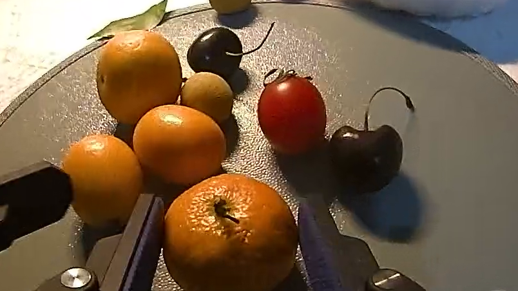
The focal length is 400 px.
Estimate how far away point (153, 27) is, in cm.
24.9
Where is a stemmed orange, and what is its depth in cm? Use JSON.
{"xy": [230, 236], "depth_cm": 10.7}
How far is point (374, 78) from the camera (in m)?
0.19
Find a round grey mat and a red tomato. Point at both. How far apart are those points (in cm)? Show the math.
Round grey mat: at (461, 226), depth: about 12.9 cm
Red tomato: at (292, 112), depth: about 15.2 cm
Gap across the image: about 7.9 cm
Depth gap = 15.2 - 12.9 = 2.3 cm
Distance = sqrt(gap across the image^2 + depth gap^2) = sqrt(7.9^2 + 2.3^2) = 8.2 cm
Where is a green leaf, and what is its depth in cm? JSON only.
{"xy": [139, 17], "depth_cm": 26.1}
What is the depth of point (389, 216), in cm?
13.9
